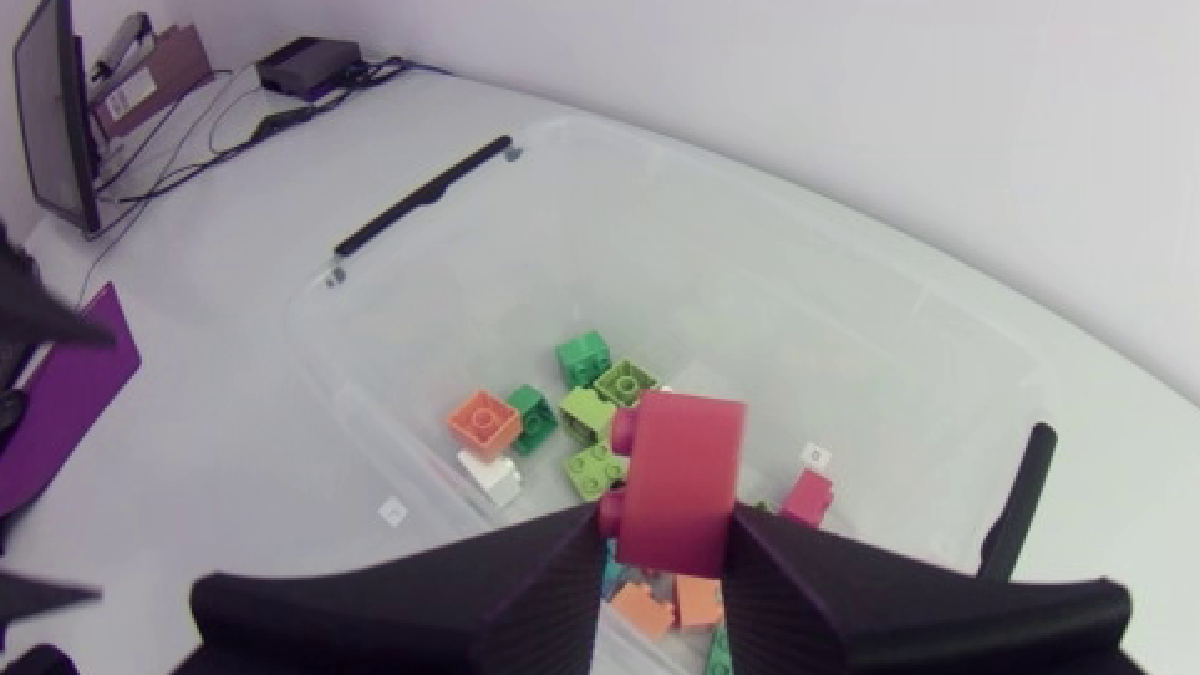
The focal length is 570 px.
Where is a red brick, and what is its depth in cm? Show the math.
Pixel: (680, 474)
Endpoints: (656, 572), (683, 395)
Apparent size = √((683 − 656)² + (572 − 395)²) = 179 px
Real size ≈ 3.1 cm
Depth = focal length × real size / apparent size = 570 × 3.1 / 179 = 9.9 cm
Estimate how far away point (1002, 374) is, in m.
0.21
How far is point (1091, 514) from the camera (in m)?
0.33
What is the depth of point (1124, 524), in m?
0.32
